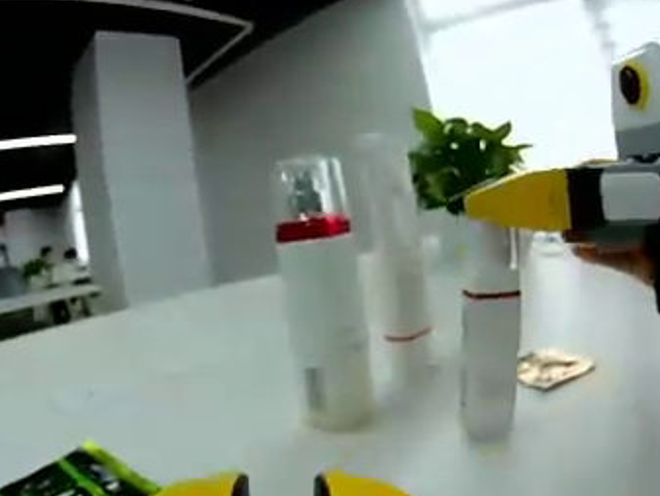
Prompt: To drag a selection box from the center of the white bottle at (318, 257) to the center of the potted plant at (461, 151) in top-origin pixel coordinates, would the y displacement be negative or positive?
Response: Negative.

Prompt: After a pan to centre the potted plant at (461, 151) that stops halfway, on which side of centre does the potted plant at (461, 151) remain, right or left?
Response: Right.

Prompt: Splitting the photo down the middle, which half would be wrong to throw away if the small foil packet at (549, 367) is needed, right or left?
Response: Right.

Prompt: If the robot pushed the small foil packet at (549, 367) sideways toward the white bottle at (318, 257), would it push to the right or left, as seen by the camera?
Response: Left.

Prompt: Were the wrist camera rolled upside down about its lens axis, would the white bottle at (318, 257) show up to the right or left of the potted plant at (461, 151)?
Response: Right.

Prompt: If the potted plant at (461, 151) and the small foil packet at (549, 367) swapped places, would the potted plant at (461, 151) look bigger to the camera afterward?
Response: Yes.

